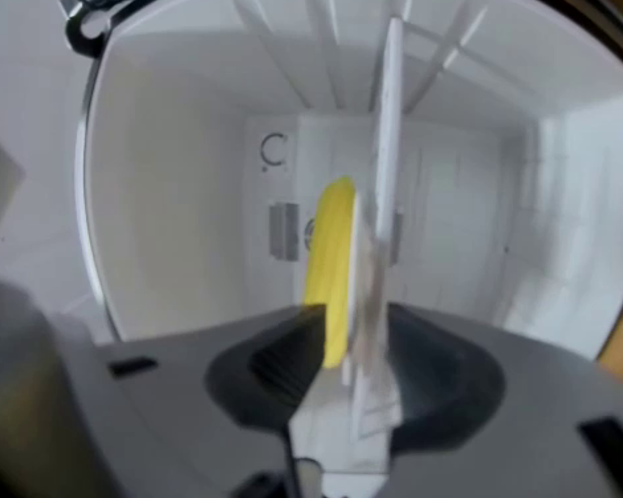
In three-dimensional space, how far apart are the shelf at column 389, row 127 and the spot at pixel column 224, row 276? ~25.4cm
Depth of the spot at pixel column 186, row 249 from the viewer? ~19.6cm
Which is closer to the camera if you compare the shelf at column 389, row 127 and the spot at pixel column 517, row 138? the shelf at column 389, row 127
